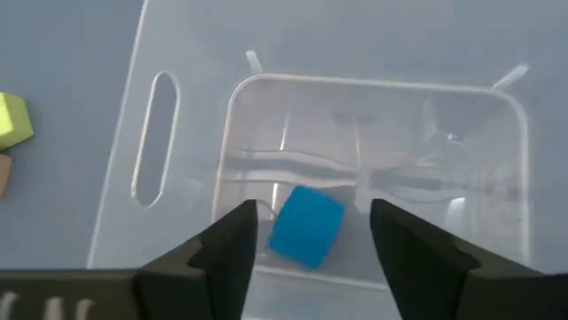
- the blue cube physical width (metres): 0.034
- the blue cube distance to camera (metres): 0.154
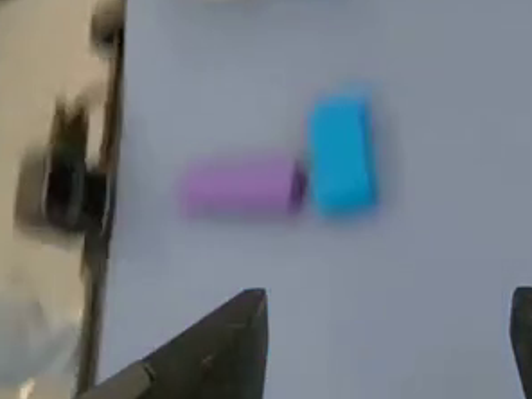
- the blue block physical width (metres): 0.033
- the purple bar distance to camera (metres): 0.313
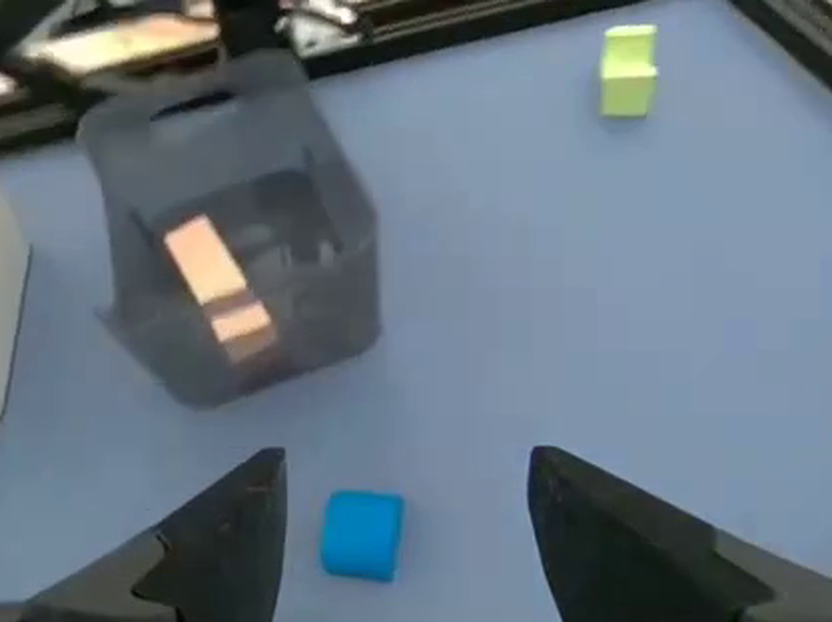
- the blue cube distance to camera (metres): 0.273
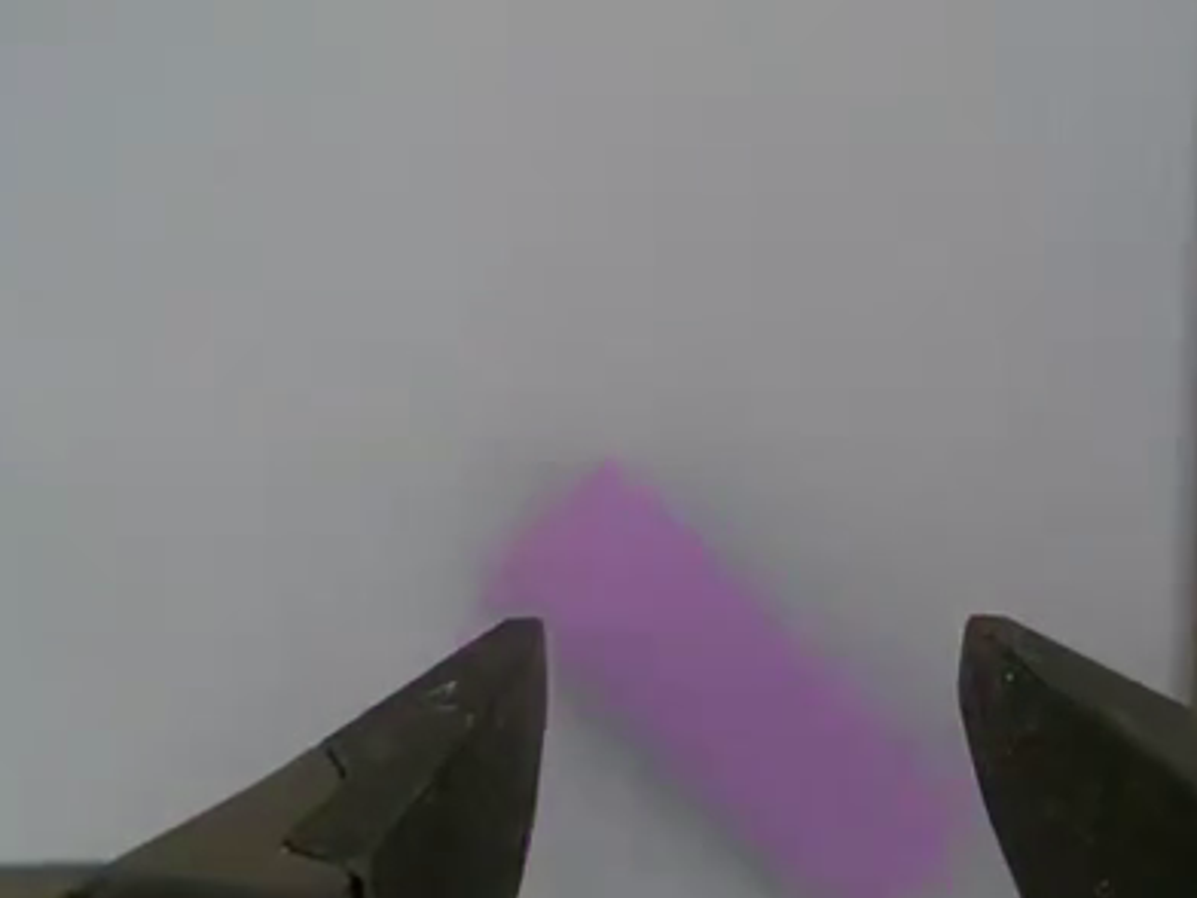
- the purple bar block distance to camera (metres): 0.145
